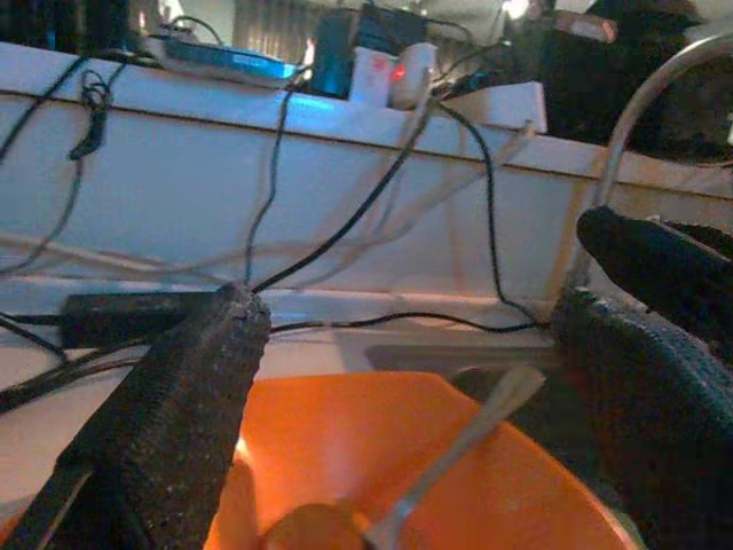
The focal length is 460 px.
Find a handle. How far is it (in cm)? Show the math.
Pixel: (520, 383)
Endpoints: (390, 513), (534, 369)
Size in pixels = sqrt((534 - 390)**2 + (513 - 369)**2) = 204 px
True size ~ 10.7 cm
Distance from the camera = focal length * true size / size in pixels = 460 * 10.7 / 204 = 24.1 cm
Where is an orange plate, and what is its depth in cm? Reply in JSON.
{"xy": [347, 440], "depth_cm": 25.3}
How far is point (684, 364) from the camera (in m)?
0.067
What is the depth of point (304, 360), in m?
0.425
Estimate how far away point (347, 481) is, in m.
0.242
